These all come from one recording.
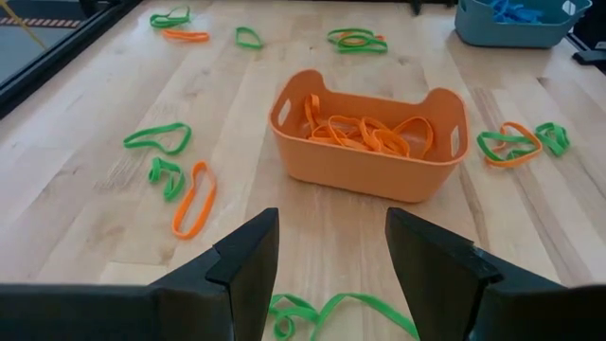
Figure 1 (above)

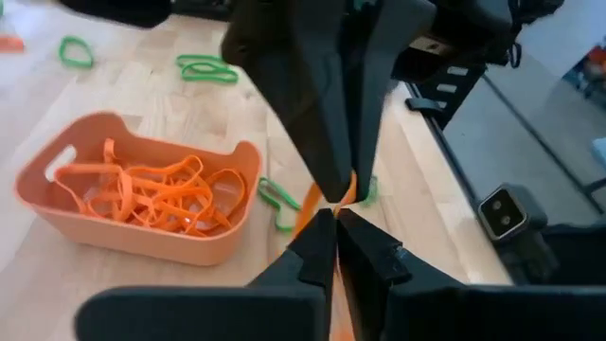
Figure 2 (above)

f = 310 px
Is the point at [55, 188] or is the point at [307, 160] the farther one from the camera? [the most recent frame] point at [55, 188]
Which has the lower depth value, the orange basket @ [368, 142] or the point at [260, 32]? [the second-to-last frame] orange basket @ [368, 142]
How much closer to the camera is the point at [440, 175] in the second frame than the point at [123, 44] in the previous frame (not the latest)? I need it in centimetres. 8.4
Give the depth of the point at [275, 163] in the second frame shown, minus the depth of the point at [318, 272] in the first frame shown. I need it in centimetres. 11.5
